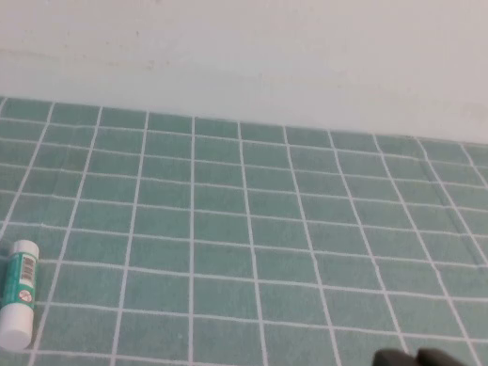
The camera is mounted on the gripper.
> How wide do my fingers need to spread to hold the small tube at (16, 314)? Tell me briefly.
roughly 1.8 cm
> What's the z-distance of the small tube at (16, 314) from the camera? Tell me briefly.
33.7 cm, roughly.
